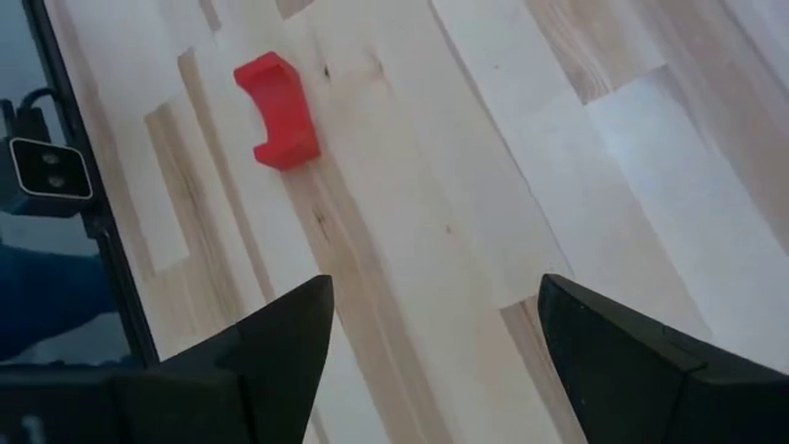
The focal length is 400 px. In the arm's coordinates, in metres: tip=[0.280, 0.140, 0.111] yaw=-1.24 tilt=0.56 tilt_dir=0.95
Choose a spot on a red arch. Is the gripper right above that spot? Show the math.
Red arch: at (277, 110)
Where the gripper would land: (493, 278)
Gap right in the image ≈ -0.126 m
Gap up in the image ≈ 0.101 m
Image right, in the arm's axes = (cos(yaw), sin(yaw)) = (cos(-1.24), sin(-1.24)) = (0.325, -0.946)
Image up, in the arm's axes = (-sin(yaw), cos(yaw)) = (0.946, 0.325)
Move = gap right × image right + gap up × image up = -0.126 × (0.325, -0.946) + 0.101 × (0.946, 0.325) = (0.055, 0.152) m
Target = tip + move = (0.280, 0.140) + (0.055, 0.152) = (0.335, 0.292) m
Distance to move = √(0.055² + 0.152²) = 0.162 m
Lined up (within 0.02 m)? 0.162 ≥ 0.02, so no
